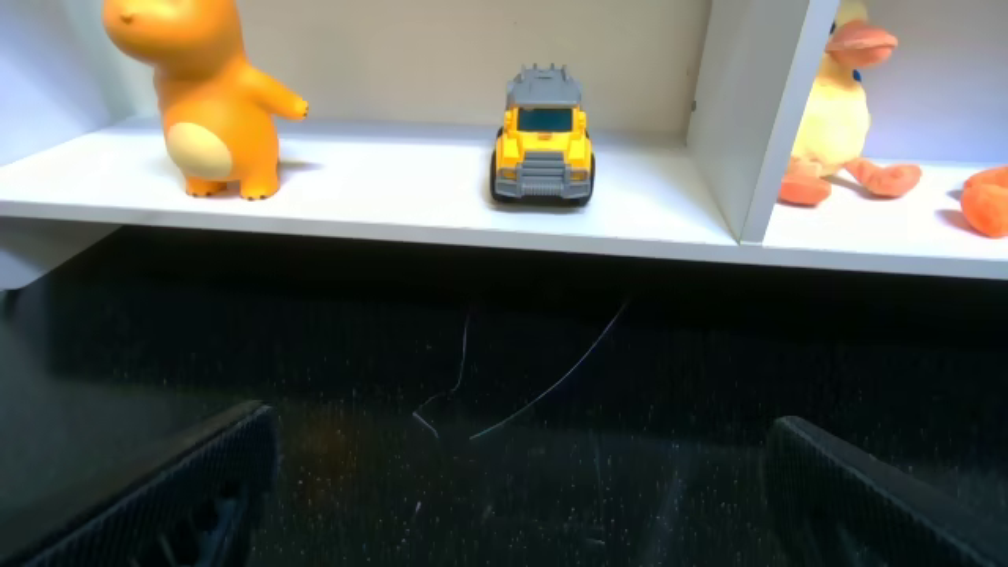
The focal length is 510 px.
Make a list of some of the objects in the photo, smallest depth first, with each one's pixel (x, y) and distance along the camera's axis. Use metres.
- orange dinosaur figurine: [985, 196]; 0.284 m
- yellow toy truck: [544, 145]; 0.290 m
- orange dinosaur figurine: [216, 109]; 0.297 m
- yellow plush duck: [835, 123]; 0.321 m

